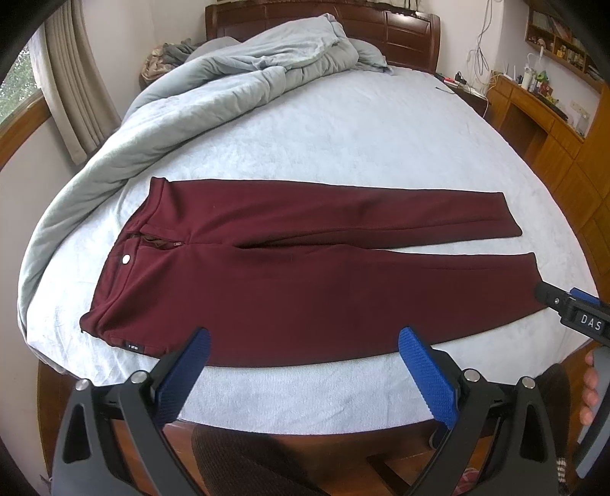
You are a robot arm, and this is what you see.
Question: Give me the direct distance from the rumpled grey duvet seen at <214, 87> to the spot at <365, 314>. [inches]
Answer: It's about 38.0 in.

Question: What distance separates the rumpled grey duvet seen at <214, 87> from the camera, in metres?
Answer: The camera is 0.702 m from the rumpled grey duvet seen at <214, 87>.

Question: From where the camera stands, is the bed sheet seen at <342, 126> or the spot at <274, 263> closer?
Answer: The spot at <274, 263>.

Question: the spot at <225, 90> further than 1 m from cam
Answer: No.

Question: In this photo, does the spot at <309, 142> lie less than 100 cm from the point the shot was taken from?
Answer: Yes.

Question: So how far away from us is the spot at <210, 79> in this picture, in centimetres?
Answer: 75.7 cm or so.

